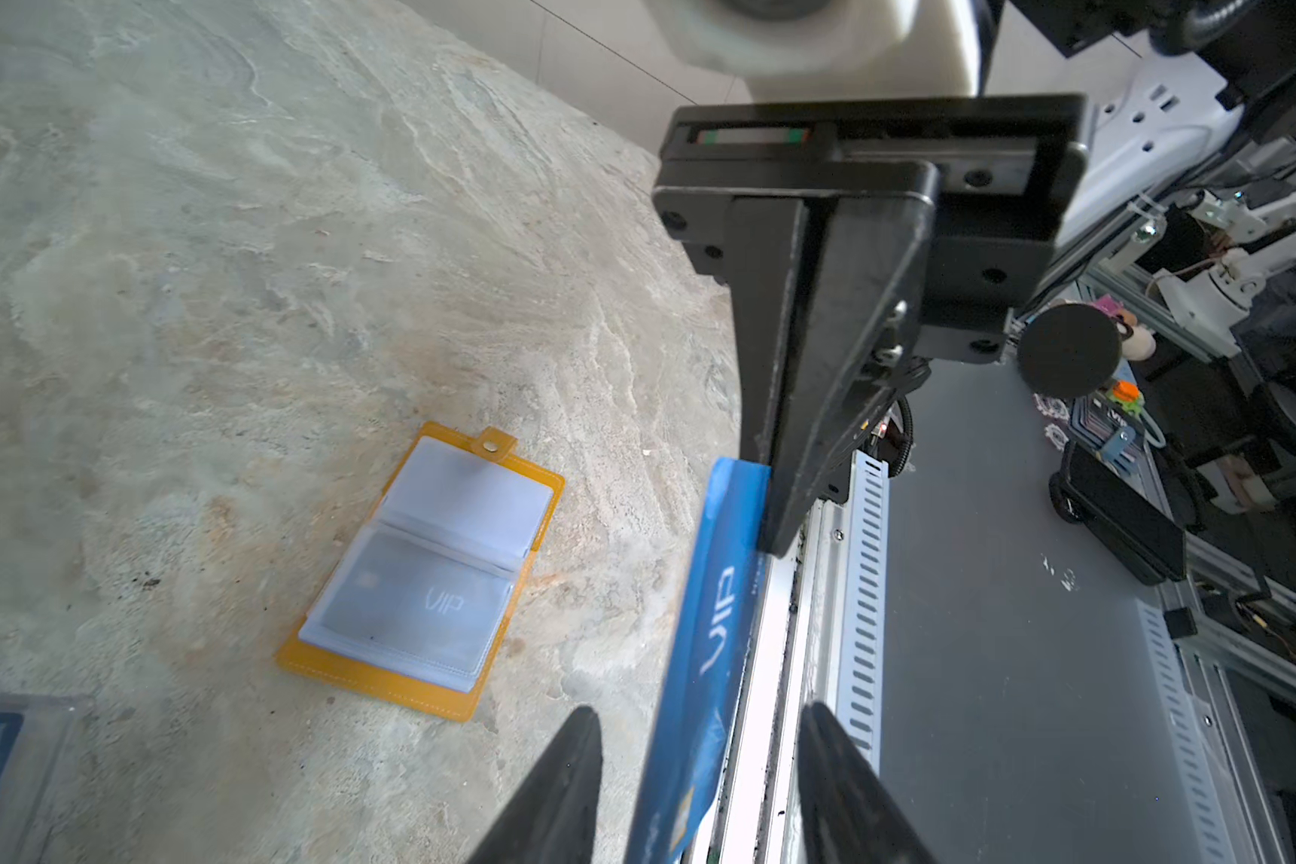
Query: gripper aperture needed for the card holder (mm)?
Result: About 102 millimeters
Query: What depth does the camera see the card holder at (mm)?
Result: About 280 millimeters
